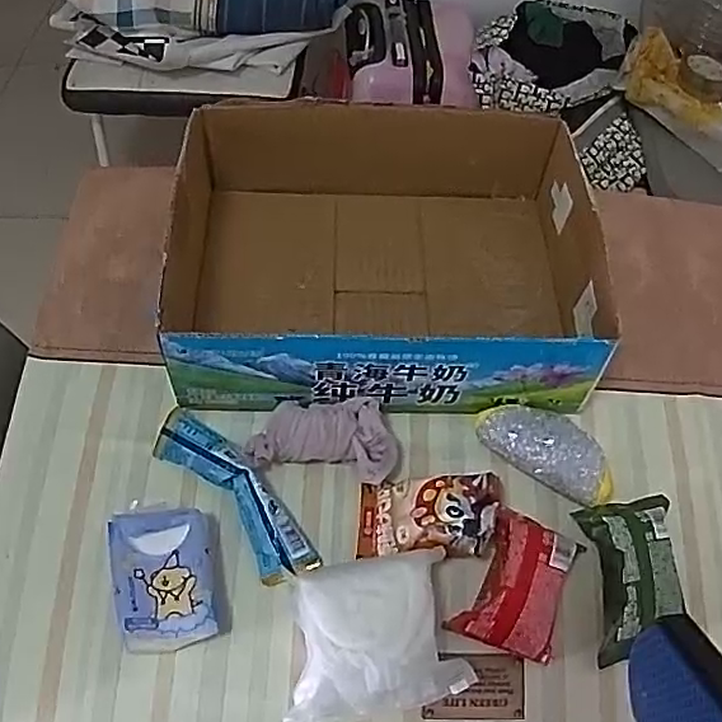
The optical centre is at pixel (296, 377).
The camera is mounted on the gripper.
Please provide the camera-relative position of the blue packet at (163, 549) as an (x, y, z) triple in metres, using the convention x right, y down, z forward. -0.099, 0.110, 0.519
